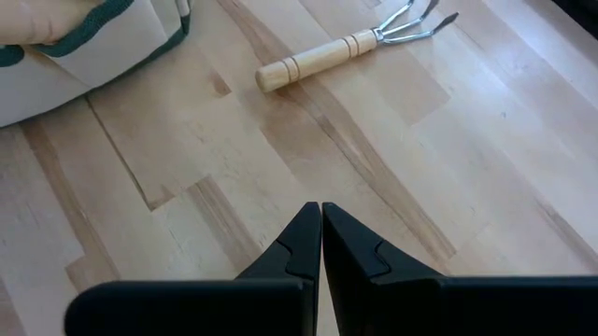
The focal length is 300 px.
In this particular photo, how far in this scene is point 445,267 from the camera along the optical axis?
186mm

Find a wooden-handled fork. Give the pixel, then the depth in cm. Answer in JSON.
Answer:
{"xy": [346, 47], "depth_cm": 21.1}

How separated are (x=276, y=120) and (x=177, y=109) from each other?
69 mm

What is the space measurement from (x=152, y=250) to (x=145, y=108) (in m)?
0.10

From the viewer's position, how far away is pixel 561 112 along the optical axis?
221 millimetres

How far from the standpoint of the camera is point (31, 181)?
0.19 m

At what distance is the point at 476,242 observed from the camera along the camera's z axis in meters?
0.19

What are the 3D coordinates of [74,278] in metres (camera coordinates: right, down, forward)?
(-0.131, 0.066, 0.175)

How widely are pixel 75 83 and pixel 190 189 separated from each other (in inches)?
3.72

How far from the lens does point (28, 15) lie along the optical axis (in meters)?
0.13

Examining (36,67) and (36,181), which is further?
(36,181)

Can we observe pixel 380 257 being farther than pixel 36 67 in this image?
No

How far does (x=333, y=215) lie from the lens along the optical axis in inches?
3.63

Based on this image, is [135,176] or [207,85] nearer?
[135,176]

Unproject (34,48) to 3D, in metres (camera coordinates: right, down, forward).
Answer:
(-0.132, -0.059, 0.150)

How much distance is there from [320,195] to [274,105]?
0.232 ft

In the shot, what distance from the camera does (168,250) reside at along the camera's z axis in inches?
7.15

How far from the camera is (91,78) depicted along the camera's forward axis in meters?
0.18
